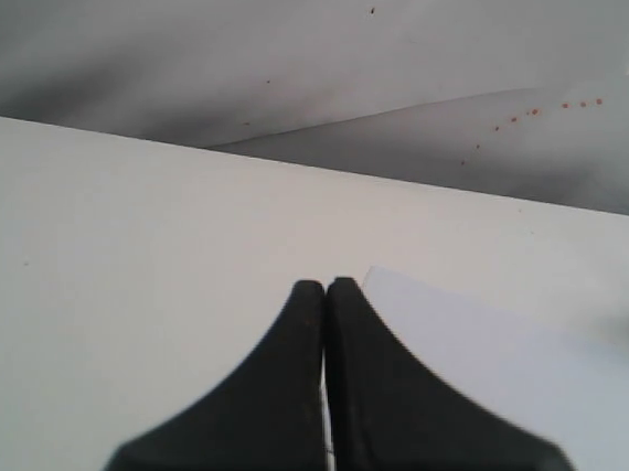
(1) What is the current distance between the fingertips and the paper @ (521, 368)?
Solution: roughly 41.2 cm
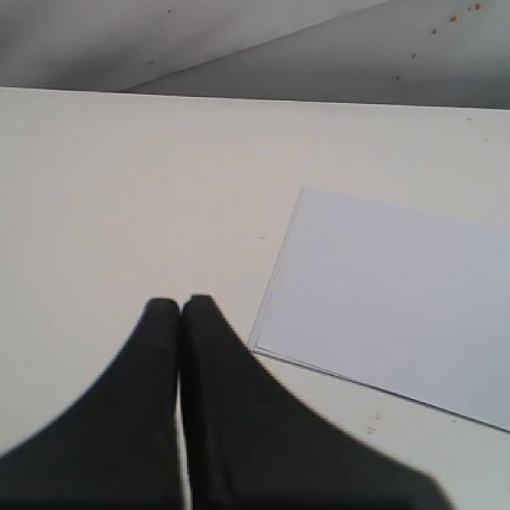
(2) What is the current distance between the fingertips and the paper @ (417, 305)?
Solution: roughly 34.8 cm
